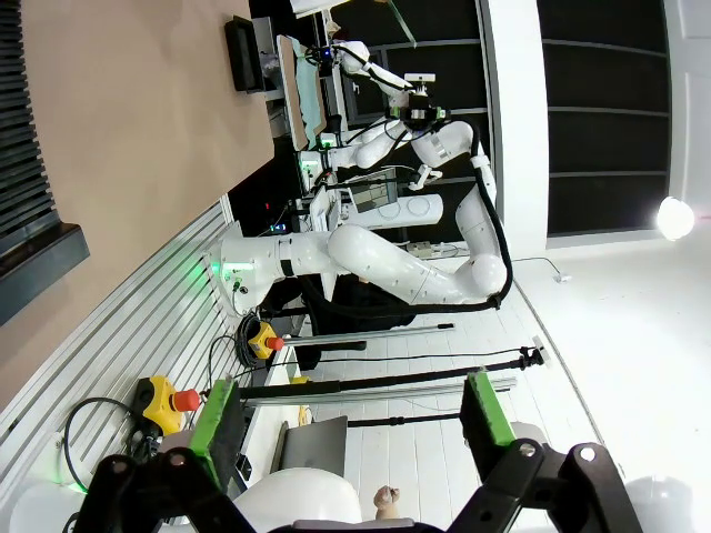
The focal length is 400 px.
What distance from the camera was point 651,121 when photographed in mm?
4367

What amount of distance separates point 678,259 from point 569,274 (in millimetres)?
1936

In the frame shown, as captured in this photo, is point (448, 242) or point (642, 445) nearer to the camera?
point (642, 445)

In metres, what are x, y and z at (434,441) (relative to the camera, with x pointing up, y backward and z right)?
(-1.253, -2.770, 0.596)

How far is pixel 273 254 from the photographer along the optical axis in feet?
3.245

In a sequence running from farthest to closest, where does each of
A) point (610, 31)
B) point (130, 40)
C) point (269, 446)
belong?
1. point (610, 31)
2. point (269, 446)
3. point (130, 40)

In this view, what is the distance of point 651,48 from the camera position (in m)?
3.875

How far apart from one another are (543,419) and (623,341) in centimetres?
137.0

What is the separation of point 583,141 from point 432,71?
89.01 inches

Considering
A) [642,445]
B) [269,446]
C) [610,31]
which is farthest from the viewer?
[610,31]

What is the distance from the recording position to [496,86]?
165.12 inches

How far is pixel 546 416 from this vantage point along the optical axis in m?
2.793

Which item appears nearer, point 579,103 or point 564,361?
point 564,361

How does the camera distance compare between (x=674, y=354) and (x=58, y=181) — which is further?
(x=674, y=354)

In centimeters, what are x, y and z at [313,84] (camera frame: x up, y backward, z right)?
(128.8, -255.1, -28.0)

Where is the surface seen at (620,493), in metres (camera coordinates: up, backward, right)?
(-0.054, -0.072, 0.065)

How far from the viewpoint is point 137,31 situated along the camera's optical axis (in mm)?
418

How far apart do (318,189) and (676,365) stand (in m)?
3.534

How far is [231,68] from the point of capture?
0.772m

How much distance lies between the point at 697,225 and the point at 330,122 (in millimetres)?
5298

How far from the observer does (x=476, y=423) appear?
0.121 metres

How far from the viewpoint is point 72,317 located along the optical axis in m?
0.314

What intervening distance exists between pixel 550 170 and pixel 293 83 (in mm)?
4179
